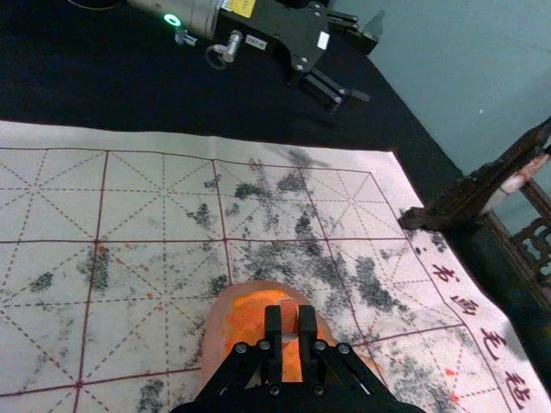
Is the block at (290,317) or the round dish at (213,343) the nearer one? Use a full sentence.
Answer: Measured from the camera, the closer of the block at (290,317) and the round dish at (213,343) is the block.
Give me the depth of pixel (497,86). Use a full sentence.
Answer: The distance from the camera to pixel (497,86) is 44.3 cm.
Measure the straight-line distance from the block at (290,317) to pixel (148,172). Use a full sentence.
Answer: The vector from the block at (290,317) to pixel (148,172) has a length of 21.8 cm.
